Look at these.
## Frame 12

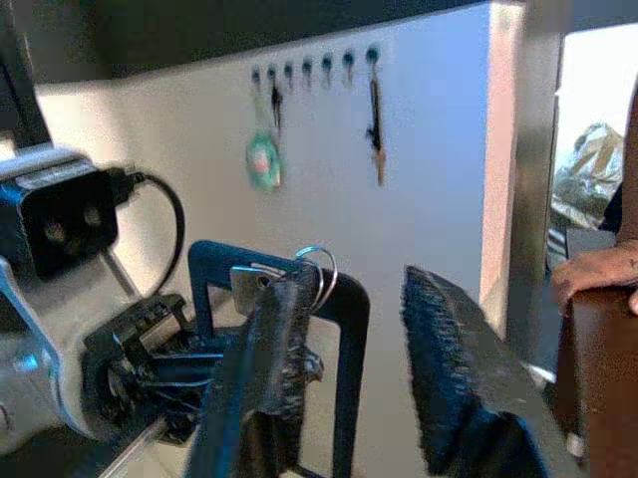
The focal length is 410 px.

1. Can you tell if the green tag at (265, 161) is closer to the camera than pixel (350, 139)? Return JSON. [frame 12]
{"estimate": false}
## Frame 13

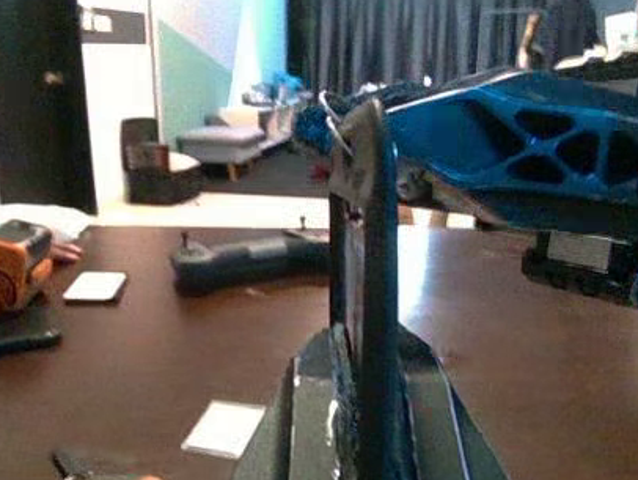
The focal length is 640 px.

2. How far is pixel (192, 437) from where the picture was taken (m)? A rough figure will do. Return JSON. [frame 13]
{"estimate_m": 0.43}
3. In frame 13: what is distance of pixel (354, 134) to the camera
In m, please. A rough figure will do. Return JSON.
{"estimate_m": 0.08}
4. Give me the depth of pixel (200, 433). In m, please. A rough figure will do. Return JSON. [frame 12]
{"estimate_m": 0.07}
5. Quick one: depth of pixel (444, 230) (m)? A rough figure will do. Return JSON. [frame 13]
{"estimate_m": 0.93}
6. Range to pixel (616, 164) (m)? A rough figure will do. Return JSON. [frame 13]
{"estimate_m": 0.11}
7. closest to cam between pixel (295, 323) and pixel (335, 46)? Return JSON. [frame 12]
{"estimate": "pixel (295, 323)"}
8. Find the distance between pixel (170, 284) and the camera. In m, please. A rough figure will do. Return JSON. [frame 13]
{"estimate_m": 0.73}
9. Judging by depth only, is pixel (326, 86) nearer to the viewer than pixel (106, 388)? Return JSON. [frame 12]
{"estimate": false}
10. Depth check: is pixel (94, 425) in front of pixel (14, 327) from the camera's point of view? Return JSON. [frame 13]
{"estimate": true}
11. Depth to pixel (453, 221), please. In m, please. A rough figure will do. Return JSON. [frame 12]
{"estimate_m": 0.53}
